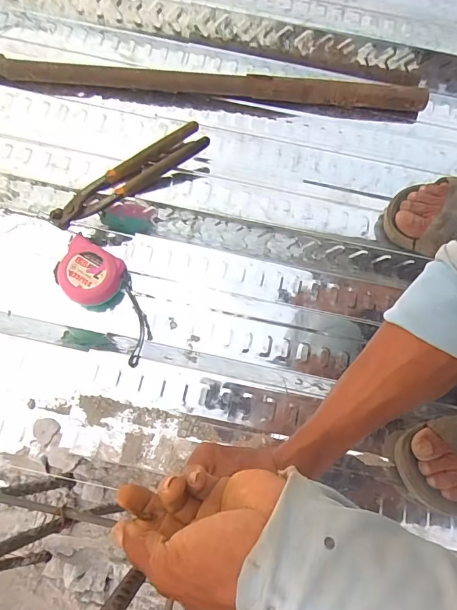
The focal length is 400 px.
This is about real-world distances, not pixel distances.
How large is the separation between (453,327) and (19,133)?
1.949 feet

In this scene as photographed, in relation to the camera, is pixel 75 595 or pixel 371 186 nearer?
pixel 75 595

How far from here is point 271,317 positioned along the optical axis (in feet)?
1.768

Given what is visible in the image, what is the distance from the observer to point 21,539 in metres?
0.296

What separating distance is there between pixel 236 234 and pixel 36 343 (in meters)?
0.289

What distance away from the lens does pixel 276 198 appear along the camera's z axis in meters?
0.529

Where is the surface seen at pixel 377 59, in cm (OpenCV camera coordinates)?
(23.5, -38.8, 62.5)

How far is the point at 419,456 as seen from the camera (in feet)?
1.412

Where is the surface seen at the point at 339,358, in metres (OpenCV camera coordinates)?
(0.147, 0.072, 0.526)

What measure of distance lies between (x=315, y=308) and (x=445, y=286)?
0.813 ft

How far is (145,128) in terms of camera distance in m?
0.557

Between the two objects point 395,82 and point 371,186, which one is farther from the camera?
point 395,82

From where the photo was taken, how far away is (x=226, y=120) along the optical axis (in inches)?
24.51

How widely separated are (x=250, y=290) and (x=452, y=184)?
0.292 meters

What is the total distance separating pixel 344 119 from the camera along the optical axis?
2.067 ft

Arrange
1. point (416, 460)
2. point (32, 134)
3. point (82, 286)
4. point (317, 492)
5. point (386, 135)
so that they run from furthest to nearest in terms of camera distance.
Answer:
point (386, 135) > point (32, 134) > point (82, 286) > point (416, 460) > point (317, 492)

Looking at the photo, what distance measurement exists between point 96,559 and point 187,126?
544 millimetres

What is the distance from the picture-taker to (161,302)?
0.545m

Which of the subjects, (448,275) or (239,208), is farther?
(239,208)

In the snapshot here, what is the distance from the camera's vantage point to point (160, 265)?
55.5 cm

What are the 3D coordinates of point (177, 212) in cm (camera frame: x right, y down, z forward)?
(-6.8, -12.5, 53.6)

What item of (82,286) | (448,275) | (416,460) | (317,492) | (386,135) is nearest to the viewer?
(317,492)
